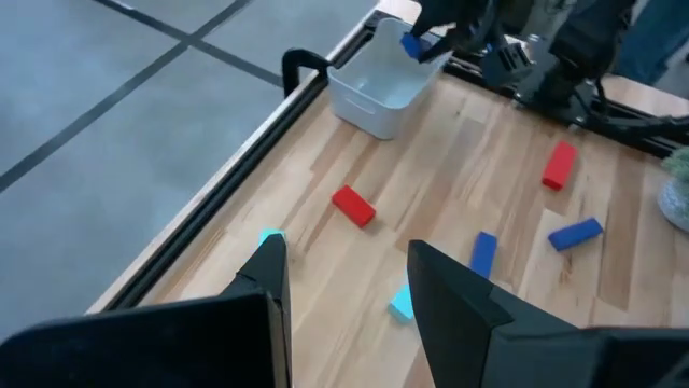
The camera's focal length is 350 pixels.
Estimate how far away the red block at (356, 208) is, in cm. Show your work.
Actual size ~ 6.3 cm
Edges: (337, 190), (369, 221)
Size in the image = sqrt((369 - 337)**2 + (221 - 190)**2) = 45 px
Depth = focal length * actual size / size in the image = 350 * 6.3 / 45 = 49.0 cm
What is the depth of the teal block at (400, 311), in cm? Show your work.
Actual size ~ 3.6 cm
Edges: (398, 292), (402, 322)
Size in the image = sqrt((402 - 398)**2 + (322 - 292)**2) = 30 px
Depth = focal length * actual size / size in the image = 350 * 3.6 / 30 = 42.0 cm
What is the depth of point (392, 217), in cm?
49.5
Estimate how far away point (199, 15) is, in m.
2.092
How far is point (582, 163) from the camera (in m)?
0.564
